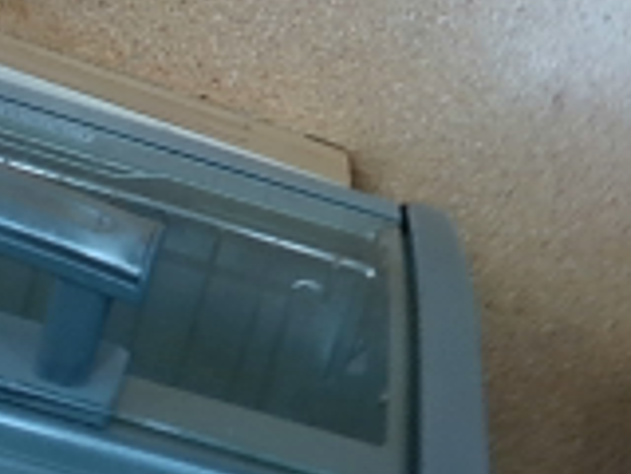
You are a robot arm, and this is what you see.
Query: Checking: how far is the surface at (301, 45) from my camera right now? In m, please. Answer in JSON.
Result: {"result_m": 0.504}
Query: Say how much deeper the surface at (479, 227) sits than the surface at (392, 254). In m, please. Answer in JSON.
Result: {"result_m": 0.124}
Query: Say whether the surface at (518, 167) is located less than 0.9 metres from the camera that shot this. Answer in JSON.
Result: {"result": true}
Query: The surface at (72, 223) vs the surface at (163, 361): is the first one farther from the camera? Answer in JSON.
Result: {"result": false}
